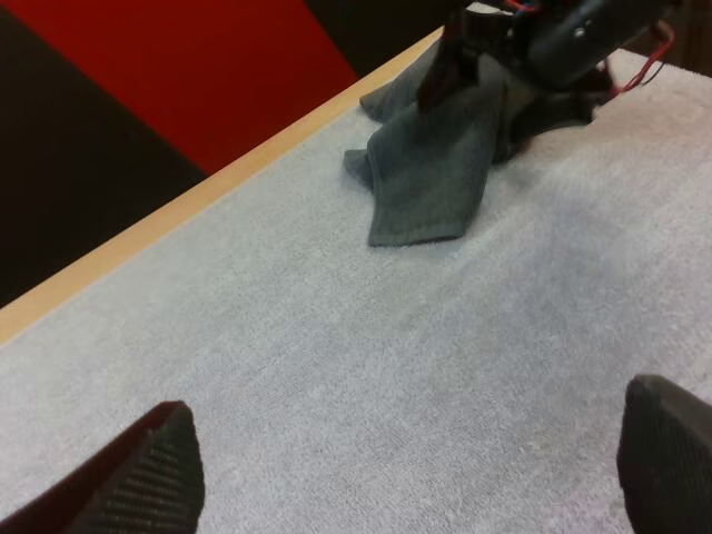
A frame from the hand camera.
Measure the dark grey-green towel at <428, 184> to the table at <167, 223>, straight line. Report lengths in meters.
0.24m
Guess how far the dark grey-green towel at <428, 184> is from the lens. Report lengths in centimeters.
56cm
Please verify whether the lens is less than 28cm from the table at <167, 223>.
No
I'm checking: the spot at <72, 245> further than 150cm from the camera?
No
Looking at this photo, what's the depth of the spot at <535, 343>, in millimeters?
468mm
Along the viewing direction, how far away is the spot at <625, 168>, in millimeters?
560mm
